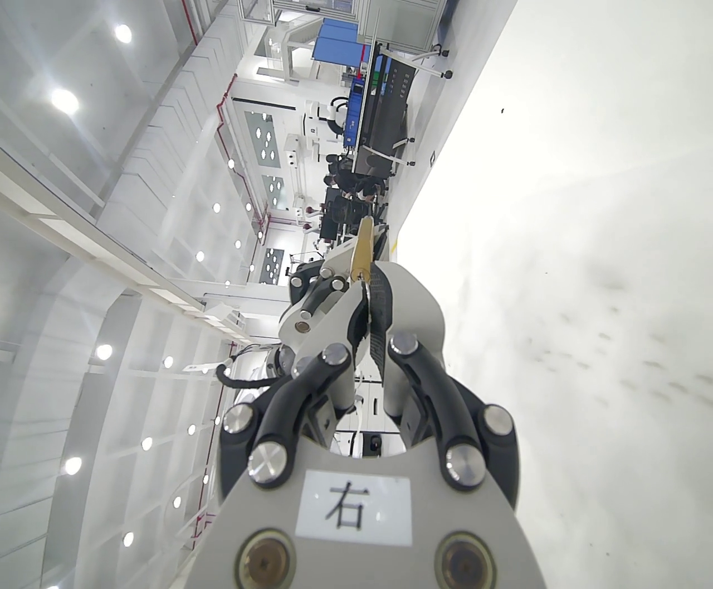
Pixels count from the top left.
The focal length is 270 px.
- Estimate depth: the point at <363, 73>. Answer in meters. Digits only.
= 2.59
- Checking: how far is the point at <211, 289> from my camera right now? Answer in meters. Digits only.
= 4.26
- How much distance separates the camera from the point at <502, 497>? Answer in meters. Digits only.
= 0.05
- depth check: the point at <649, 192> vs the point at <120, 51>, which is farther
= point at <120, 51>
- Give me the range from the camera to the point at <393, 63>. Answer in meters. Digits only.
= 2.35
- Along the viewing direction, how far away is the point at <326, 352>? Answer in meters. Digits only.
= 0.09
